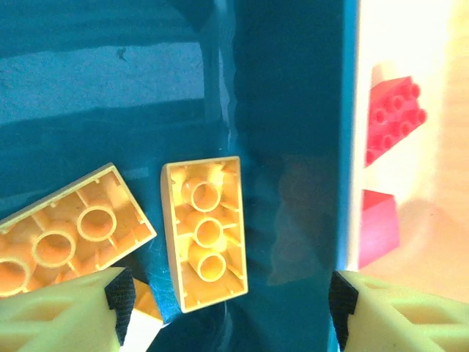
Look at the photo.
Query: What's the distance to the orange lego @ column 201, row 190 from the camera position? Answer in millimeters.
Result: approx. 124 mm
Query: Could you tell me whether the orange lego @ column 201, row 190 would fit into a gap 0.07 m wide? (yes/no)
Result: yes
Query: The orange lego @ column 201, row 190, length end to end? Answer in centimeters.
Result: approx. 6 cm
